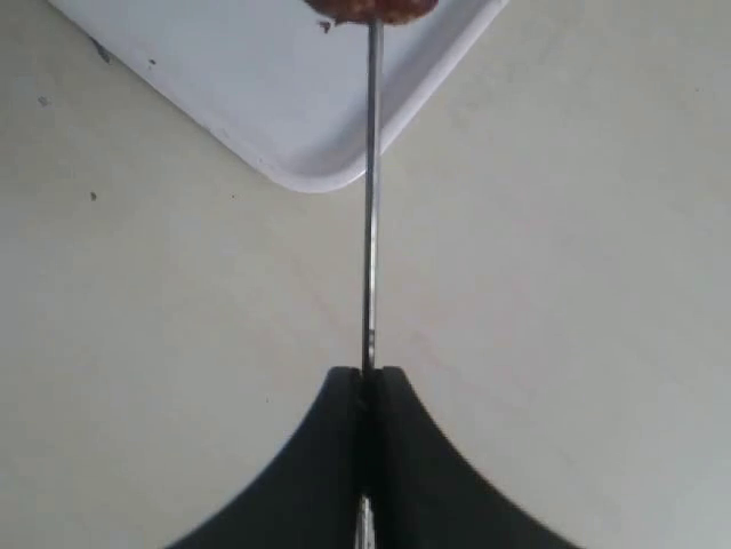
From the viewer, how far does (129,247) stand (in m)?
0.239

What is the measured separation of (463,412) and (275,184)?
4.93 inches

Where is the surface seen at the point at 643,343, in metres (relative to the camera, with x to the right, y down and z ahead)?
(0.119, 0.039, 0.241)

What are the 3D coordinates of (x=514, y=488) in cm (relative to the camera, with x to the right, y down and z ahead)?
(6.3, 9.9, 23.8)

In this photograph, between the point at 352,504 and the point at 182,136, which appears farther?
the point at 182,136

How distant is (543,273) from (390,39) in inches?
4.76

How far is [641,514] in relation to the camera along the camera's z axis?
0.238 meters

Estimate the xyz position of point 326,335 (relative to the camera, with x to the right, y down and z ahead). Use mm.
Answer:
(-16, 35, 239)

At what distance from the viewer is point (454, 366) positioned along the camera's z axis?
0.785 ft

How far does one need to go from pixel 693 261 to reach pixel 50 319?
0.895ft

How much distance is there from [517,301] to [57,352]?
0.638 feet

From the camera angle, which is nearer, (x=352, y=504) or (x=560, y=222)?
(x=352, y=504)

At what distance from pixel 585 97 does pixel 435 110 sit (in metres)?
0.065

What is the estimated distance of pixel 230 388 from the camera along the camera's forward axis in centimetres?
23.7

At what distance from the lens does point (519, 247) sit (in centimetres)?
24.2

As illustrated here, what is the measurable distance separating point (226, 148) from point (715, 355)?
0.226 metres

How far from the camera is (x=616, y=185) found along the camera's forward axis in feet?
0.800

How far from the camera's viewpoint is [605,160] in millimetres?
244

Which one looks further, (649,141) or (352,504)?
(649,141)

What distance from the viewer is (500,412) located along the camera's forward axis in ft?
0.784

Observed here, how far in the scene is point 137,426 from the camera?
0.236 meters
